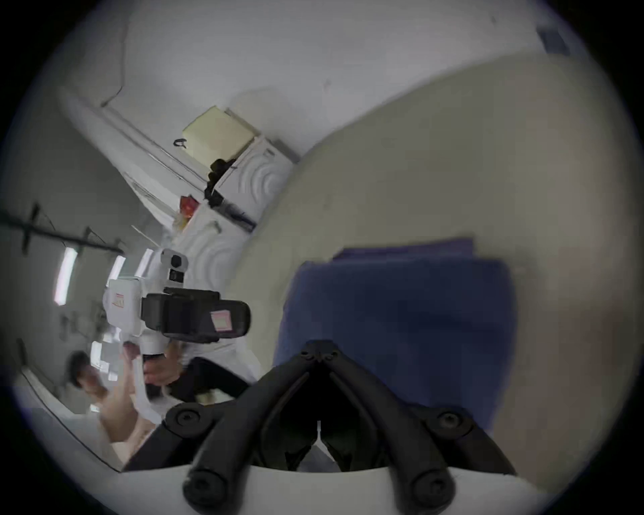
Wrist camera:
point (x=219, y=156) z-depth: 41.0 inches
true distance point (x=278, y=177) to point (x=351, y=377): 50.1 inches
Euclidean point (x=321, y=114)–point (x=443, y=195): 47.4 inches
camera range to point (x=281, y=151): 47.0 inches
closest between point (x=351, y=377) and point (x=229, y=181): Point (x=351, y=377)
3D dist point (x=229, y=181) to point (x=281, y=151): 17.7 inches
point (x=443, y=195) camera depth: 6.0 inches
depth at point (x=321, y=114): 39.1 inches
